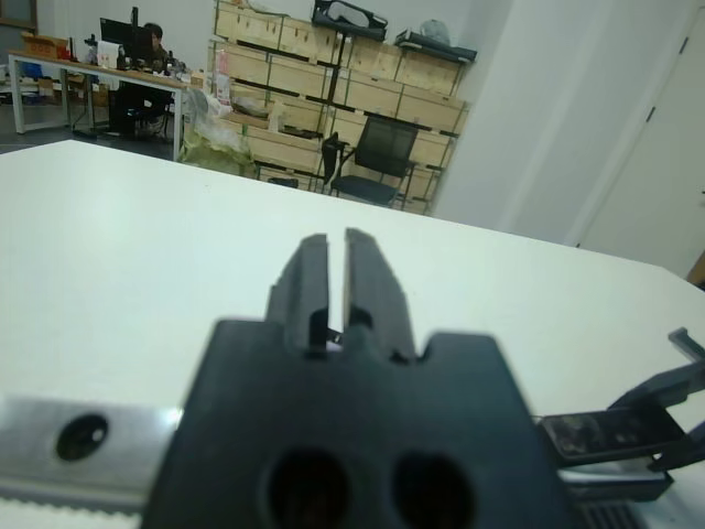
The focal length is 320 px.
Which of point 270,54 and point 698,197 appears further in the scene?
point 270,54

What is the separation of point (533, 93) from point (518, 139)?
0.992 feet

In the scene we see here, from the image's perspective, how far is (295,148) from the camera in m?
2.725

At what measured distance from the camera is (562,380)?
1.015 ft

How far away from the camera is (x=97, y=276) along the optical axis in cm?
30.4

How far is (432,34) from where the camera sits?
9.299 ft

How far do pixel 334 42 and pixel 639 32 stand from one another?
6.941 ft

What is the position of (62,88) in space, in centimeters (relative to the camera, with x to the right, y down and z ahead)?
(-283.6, -184.3, 328.0)

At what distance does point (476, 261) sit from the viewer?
527 mm

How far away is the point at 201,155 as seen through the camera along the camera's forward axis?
247.9 cm

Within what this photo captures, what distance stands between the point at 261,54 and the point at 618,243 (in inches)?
120.88

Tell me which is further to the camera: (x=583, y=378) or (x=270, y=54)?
(x=270, y=54)

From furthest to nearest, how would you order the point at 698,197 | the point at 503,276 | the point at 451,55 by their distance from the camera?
the point at 451,55 > the point at 698,197 > the point at 503,276

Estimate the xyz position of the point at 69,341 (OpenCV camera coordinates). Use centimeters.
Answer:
(-19.3, 5.4, 23.3)

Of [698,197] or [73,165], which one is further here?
[698,197]

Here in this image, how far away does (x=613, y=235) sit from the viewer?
84.37 inches

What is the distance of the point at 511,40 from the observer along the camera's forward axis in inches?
83.83

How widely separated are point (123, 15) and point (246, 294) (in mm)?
4499

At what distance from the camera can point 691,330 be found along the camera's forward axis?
0.473 m

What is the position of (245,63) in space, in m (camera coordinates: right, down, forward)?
(-0.795, -1.774, 2.827)

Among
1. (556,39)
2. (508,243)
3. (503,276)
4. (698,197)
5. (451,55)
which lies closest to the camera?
(503,276)

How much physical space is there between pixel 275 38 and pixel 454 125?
1.674 meters

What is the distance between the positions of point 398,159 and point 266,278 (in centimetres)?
235.9
